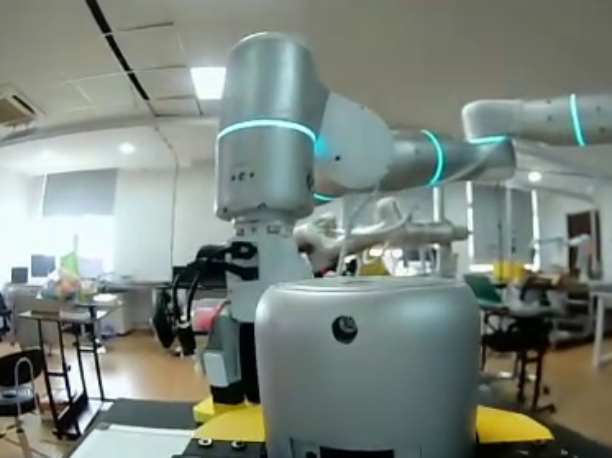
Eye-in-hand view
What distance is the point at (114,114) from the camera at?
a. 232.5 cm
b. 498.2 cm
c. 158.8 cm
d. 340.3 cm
d.
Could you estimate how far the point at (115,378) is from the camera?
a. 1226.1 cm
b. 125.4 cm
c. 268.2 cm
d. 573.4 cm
c.
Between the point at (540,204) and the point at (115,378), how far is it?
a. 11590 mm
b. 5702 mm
b.
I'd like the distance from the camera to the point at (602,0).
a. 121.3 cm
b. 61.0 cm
a.
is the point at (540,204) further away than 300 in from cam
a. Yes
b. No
b.
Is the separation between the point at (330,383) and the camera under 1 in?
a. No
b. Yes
a.
